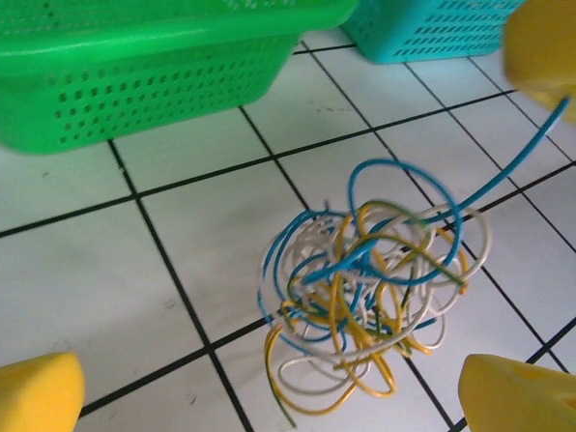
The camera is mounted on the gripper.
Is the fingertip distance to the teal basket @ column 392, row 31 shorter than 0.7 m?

Yes.

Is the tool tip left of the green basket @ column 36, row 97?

No.

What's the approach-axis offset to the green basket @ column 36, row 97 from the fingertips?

Around 0.112 m.

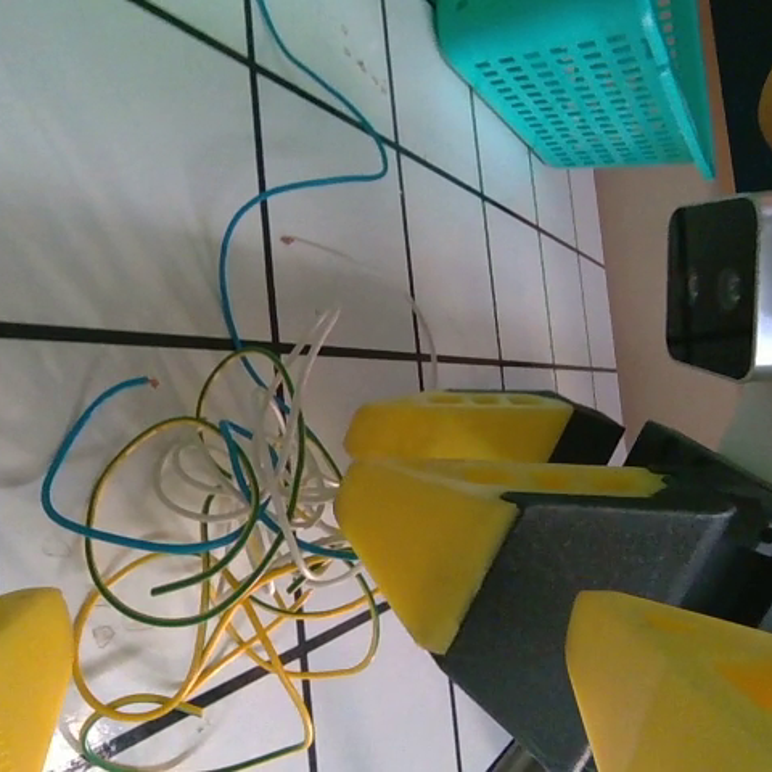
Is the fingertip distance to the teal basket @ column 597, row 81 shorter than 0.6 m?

Yes.

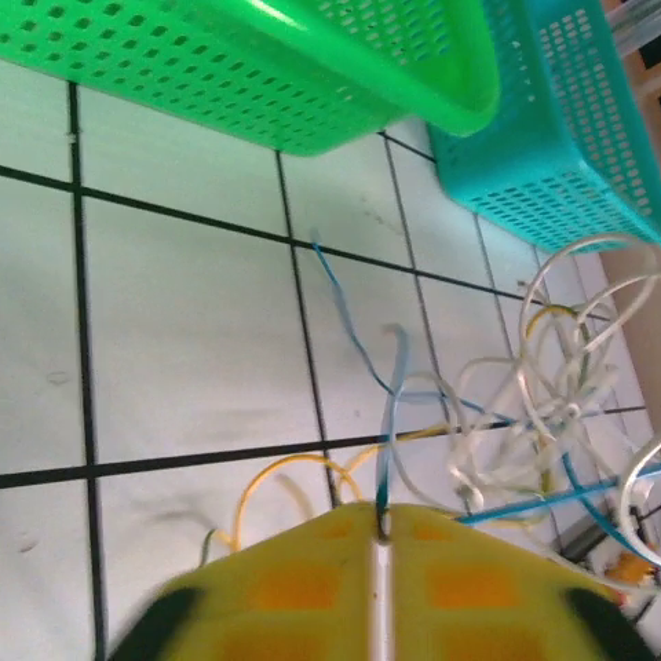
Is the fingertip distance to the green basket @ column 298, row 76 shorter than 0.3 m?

Yes.

